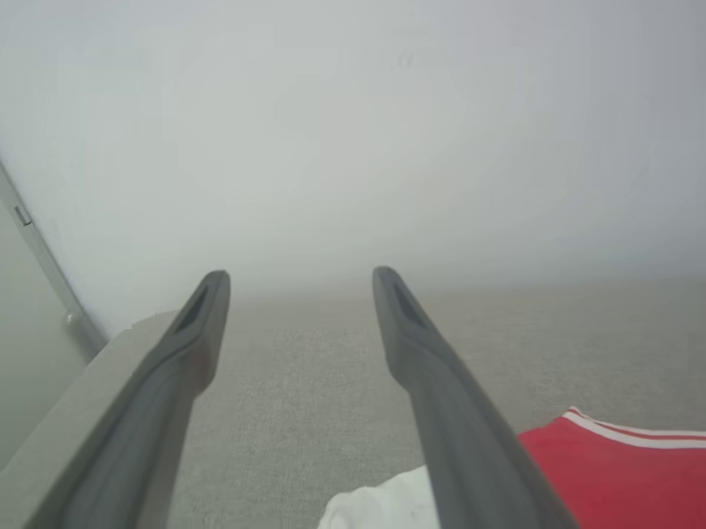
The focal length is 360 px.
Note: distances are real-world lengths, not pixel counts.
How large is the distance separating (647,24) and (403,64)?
0.300 meters

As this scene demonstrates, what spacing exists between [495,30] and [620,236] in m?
0.368

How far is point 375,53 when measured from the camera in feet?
1.514

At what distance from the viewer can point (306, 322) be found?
0.413m

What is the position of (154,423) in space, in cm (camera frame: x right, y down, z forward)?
(-3.6, 2.9, 6.2)

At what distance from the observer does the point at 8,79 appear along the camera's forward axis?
468mm

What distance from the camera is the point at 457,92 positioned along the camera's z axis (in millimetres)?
484

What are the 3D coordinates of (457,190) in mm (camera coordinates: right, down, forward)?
(153, -111, 552)

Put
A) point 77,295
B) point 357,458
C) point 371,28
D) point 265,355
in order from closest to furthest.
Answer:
point 357,458 < point 265,355 < point 371,28 < point 77,295

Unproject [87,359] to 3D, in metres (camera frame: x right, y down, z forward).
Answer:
(-0.559, 0.202, 0.697)

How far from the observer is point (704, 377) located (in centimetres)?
30.7

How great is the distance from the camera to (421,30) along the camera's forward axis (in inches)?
17.64

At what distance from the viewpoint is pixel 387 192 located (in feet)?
1.823

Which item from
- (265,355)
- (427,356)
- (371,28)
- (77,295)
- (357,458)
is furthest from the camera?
(77,295)

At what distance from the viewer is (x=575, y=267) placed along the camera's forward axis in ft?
2.008

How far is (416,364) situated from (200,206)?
0.573 m

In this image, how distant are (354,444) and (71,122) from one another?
0.611m

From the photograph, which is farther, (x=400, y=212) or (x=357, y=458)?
(x=400, y=212)

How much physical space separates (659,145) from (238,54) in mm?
593

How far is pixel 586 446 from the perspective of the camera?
26.3cm

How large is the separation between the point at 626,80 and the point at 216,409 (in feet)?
2.045

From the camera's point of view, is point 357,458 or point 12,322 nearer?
point 357,458
